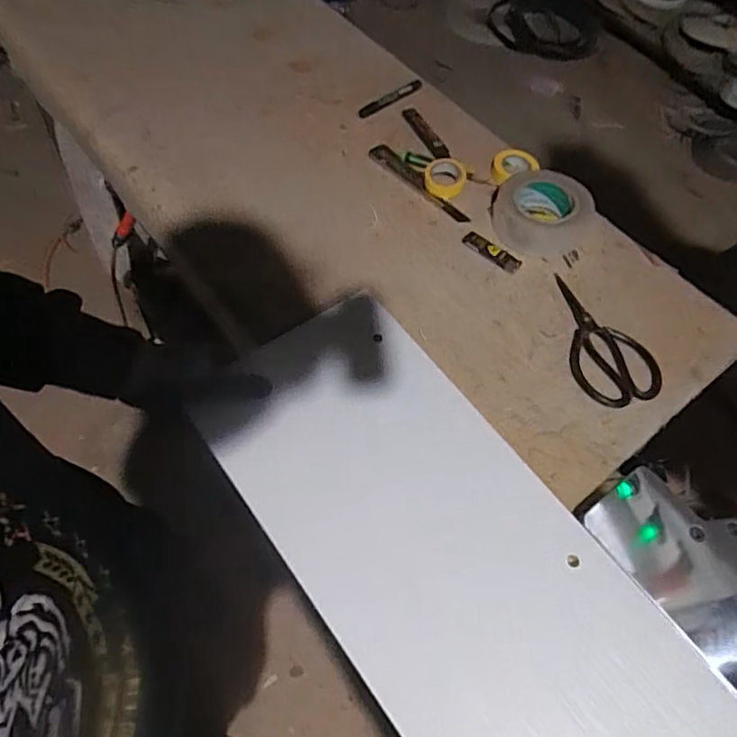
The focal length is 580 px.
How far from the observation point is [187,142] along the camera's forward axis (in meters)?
0.826

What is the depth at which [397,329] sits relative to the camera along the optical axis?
2.113 feet

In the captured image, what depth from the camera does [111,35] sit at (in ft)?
2.795

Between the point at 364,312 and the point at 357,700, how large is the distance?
3.401ft

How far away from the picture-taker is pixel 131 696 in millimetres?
363

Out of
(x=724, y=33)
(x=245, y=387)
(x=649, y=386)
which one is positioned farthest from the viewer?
(x=724, y=33)

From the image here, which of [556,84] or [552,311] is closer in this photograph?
[552,311]

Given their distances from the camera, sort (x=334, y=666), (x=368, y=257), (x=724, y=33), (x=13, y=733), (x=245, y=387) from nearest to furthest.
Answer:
1. (x=13, y=733)
2. (x=245, y=387)
3. (x=368, y=257)
4. (x=334, y=666)
5. (x=724, y=33)

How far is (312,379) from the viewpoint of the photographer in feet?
2.030

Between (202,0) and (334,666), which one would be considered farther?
(334,666)

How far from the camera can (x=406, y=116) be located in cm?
89.6

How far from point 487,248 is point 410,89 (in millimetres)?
340

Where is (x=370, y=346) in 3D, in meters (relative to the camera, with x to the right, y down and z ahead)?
(0.003, -0.025, 0.643)

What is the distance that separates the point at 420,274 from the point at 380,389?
196mm

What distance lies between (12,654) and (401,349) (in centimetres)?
44.8

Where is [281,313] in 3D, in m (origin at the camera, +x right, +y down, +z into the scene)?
(-0.110, -0.069, 0.728)

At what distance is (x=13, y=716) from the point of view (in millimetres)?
258

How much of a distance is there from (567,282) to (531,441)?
0.246m

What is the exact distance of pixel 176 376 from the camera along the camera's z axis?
56.3 cm

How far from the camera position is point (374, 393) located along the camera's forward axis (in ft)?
2.011

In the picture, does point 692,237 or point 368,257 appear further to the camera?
point 692,237

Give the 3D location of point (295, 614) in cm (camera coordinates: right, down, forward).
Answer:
(-17.5, 58.5, 137.1)

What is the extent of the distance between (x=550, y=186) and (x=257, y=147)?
420 mm
